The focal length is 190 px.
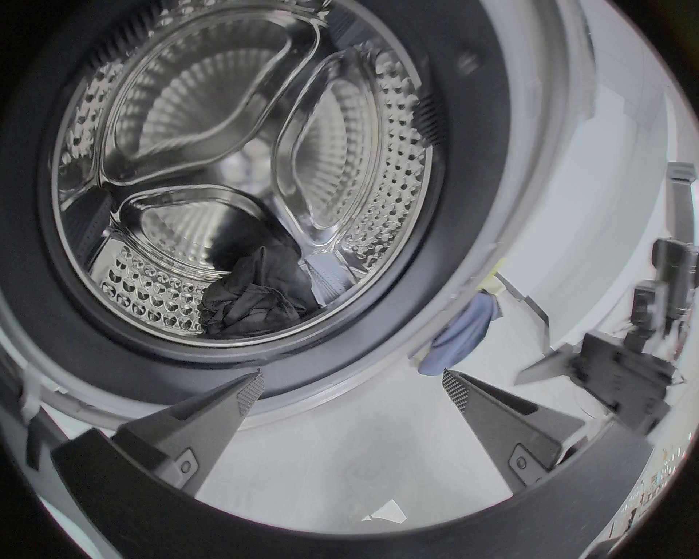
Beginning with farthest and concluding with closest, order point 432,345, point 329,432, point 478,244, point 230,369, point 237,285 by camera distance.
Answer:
point 432,345, point 329,432, point 237,285, point 230,369, point 478,244

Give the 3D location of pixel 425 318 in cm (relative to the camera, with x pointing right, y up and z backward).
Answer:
(7.8, -4.0, -18.5)

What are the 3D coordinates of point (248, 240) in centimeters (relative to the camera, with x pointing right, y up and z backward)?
(-19.6, 7.5, -33.7)

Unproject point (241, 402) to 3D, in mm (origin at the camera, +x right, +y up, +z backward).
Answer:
(-52, -59, -73)

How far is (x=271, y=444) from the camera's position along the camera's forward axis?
32.9 centimetres

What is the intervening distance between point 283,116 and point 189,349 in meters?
0.326

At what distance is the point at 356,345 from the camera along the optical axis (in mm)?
208

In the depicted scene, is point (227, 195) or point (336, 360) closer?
point (336, 360)

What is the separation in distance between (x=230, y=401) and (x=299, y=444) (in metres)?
0.448

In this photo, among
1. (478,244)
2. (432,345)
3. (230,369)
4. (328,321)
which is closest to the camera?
(478,244)

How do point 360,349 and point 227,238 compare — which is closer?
point 360,349

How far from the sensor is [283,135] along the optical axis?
0.235 m

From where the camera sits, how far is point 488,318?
461mm

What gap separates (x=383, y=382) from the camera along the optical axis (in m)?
0.559

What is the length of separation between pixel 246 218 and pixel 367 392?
0.554 metres

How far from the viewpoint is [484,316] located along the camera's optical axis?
1.490 ft

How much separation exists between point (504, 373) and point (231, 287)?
124.0 cm

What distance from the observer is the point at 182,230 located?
0.873 ft

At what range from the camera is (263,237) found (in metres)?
0.347

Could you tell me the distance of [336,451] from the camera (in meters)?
0.363

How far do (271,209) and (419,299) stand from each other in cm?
29.5

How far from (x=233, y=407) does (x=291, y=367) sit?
0.142 m

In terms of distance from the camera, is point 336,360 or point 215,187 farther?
point 215,187
